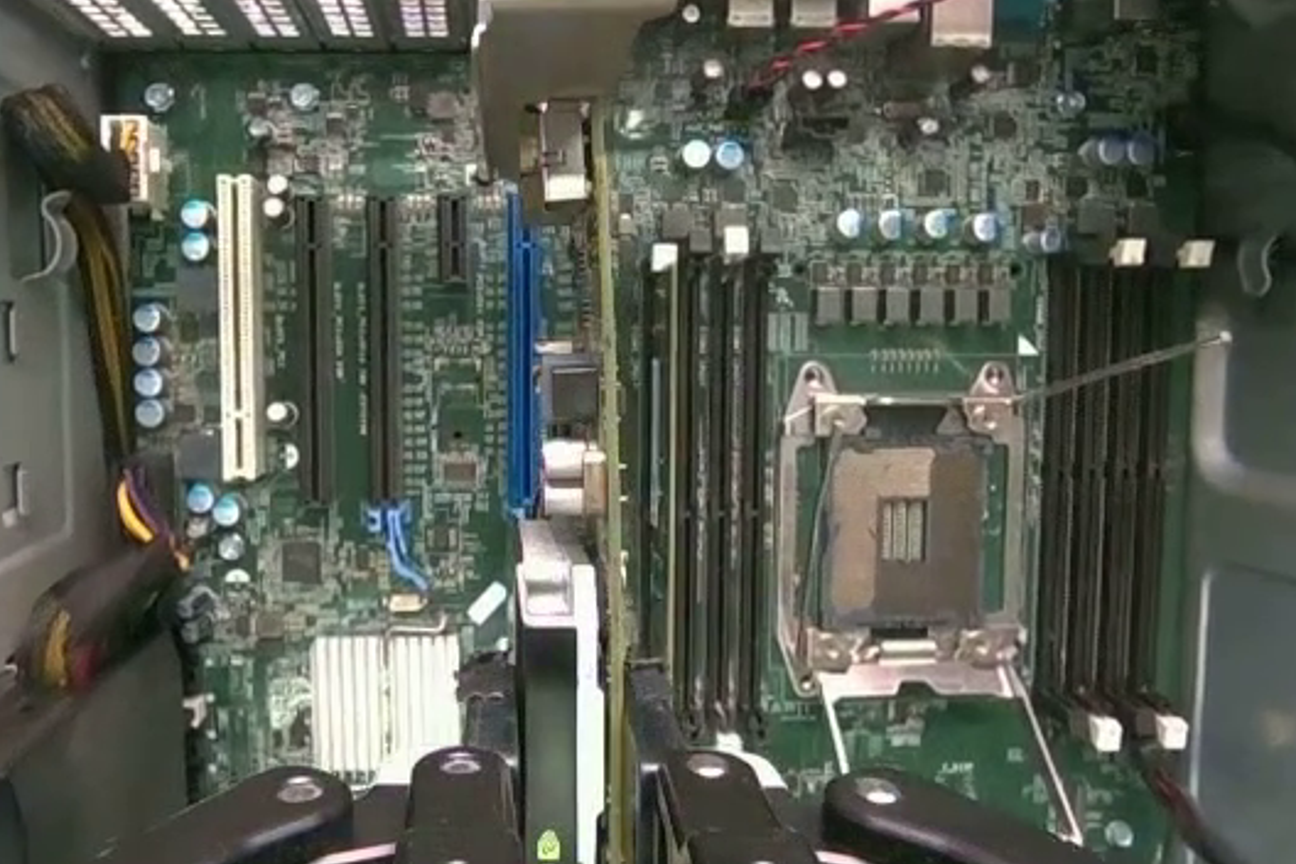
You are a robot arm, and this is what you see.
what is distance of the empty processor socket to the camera Approximately 29.3 centimetres
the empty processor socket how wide Approximately 7.6 centimetres
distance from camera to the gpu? Approximately 13.3 centimetres
